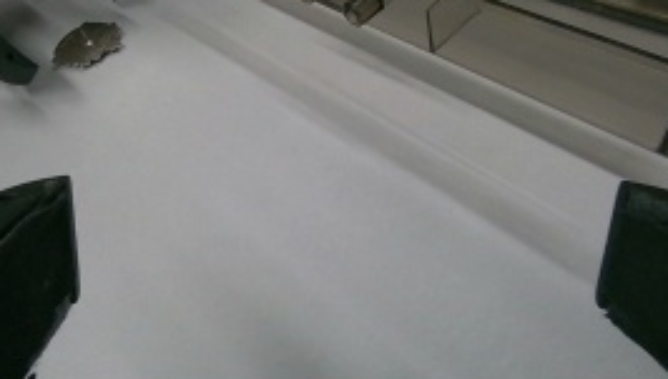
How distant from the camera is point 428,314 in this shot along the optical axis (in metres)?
0.159

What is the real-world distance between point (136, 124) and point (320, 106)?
82mm

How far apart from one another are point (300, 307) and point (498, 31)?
9.9 centimetres

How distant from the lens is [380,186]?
0.188 m

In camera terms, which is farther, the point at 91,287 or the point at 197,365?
the point at 91,287

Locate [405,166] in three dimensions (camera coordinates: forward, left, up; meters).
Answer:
(0.191, -0.024, 0.008)

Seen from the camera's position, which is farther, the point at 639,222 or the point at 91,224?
the point at 91,224

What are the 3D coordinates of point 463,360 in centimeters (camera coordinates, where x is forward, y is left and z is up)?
(15.0, -3.3, -4.5)

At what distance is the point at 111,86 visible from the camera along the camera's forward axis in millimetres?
250

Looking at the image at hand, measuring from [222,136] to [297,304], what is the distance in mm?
82

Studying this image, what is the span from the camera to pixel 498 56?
0.538 ft

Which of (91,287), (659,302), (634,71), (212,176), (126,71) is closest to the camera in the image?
(659,302)

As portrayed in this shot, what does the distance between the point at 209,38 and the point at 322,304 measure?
0.154 m

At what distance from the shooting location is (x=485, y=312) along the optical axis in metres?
0.157

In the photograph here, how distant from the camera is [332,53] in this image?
234 millimetres

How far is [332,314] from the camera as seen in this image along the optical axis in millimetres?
164

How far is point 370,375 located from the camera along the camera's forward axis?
0.497 feet

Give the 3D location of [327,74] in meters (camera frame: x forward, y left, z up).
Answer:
(0.227, 0.003, 0.049)

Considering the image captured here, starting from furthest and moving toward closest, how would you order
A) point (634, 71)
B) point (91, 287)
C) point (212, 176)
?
1. point (212, 176)
2. point (91, 287)
3. point (634, 71)

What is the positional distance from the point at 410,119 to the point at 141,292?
4.45 inches

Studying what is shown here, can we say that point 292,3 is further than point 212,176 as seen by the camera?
Yes

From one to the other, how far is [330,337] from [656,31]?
16.3 centimetres

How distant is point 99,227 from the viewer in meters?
0.199
